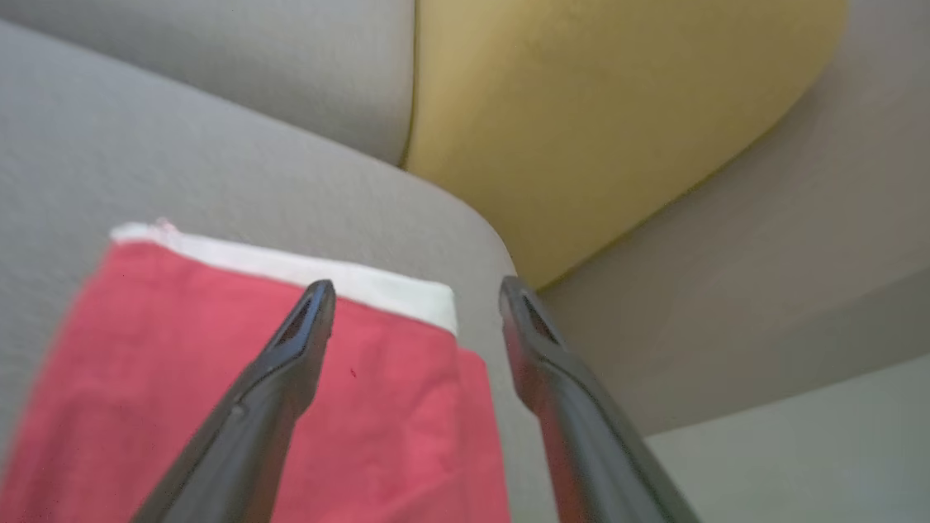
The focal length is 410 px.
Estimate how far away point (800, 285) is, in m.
0.39
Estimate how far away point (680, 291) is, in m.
0.49
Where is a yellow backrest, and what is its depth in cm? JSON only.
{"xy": [591, 77], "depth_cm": 37.4}
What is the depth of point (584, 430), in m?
0.07
